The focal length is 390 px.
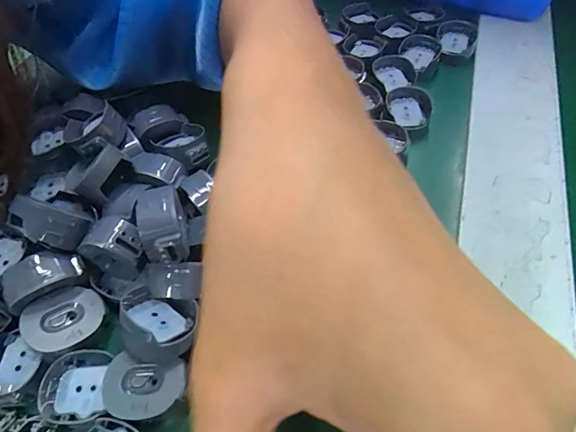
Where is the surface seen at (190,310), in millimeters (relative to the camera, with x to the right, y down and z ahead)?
(-37, 36, 148)

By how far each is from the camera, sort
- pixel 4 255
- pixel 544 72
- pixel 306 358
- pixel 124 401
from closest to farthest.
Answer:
1. pixel 306 358
2. pixel 124 401
3. pixel 4 255
4. pixel 544 72

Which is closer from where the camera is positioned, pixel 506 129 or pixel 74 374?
pixel 74 374

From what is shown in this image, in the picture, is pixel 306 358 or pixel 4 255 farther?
pixel 4 255

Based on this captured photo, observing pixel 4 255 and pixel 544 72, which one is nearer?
pixel 4 255

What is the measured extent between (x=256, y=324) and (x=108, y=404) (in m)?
0.093

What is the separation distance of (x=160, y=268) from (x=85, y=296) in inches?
1.41

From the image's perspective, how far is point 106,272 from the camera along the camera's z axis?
0.547 feet

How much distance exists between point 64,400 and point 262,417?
0.103m

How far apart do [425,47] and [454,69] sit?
23 mm

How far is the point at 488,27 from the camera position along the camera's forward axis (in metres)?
0.268

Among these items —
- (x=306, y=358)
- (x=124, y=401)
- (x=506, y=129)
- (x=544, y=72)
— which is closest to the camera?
(x=306, y=358)

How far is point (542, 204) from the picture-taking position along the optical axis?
0.195 meters

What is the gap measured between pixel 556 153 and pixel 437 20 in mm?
119

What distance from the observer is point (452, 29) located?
0.257m

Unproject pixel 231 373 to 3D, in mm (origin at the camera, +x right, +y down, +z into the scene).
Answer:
(-11, 32, 79)

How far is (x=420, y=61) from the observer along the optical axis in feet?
0.810

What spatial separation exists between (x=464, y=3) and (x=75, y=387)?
0.329m

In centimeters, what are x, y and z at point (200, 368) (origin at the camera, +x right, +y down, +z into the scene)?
(-1.8, 3.2, 8.3)

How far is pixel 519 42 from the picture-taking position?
10.30 inches

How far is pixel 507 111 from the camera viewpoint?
22.7 centimetres

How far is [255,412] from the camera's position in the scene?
80 millimetres

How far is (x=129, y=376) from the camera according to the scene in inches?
5.56
